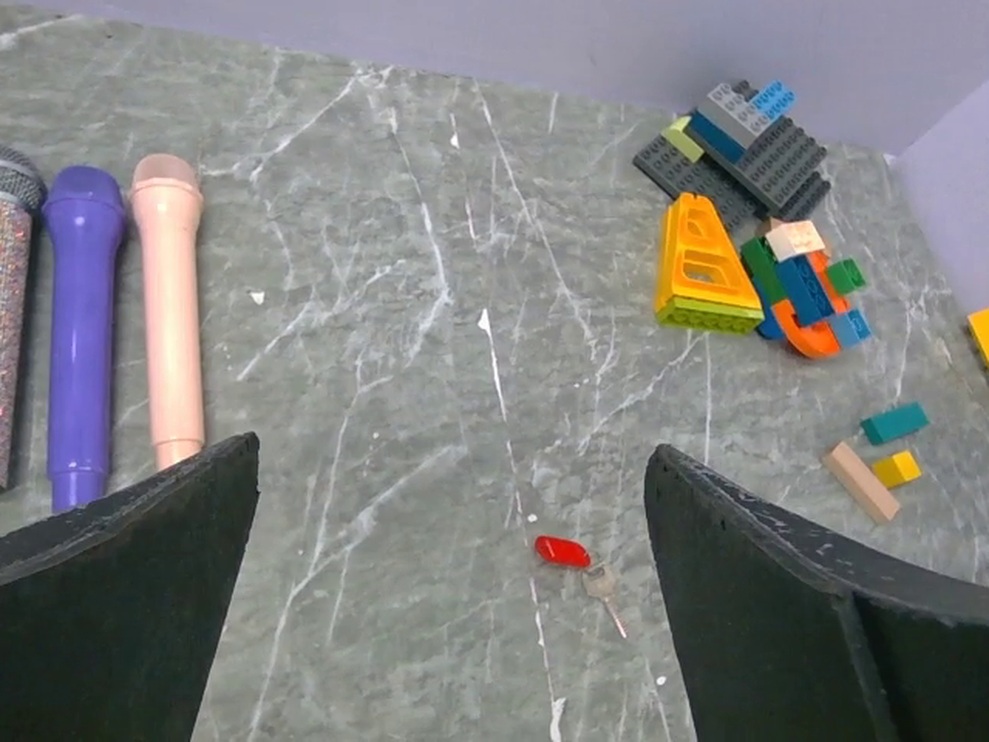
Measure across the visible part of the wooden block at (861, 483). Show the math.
Real span ≈ 7.7 cm
Edges: (831, 450), (892, 517)
Span in the image = √((892 - 831)² + (517 - 450)²) = 91 px
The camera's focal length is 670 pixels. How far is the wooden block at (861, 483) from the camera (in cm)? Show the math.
Distance = focal length · real span / span in the image = 670 · 7.7 / 91 = 56.7 cm
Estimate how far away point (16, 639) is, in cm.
7.2
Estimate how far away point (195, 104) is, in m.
0.55
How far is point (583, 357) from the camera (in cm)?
56.6
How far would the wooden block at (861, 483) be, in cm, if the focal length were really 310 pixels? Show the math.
Distance = focal length · real span / span in the image = 310 · 7.7 / 91 = 26.2 cm
